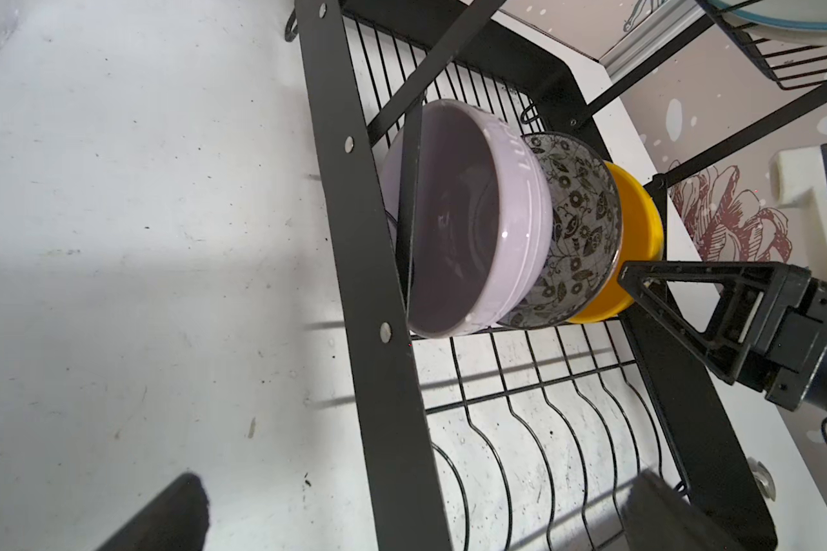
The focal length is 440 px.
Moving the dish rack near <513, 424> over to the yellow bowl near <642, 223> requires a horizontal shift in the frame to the right.
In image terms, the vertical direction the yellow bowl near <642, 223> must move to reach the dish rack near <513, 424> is down.
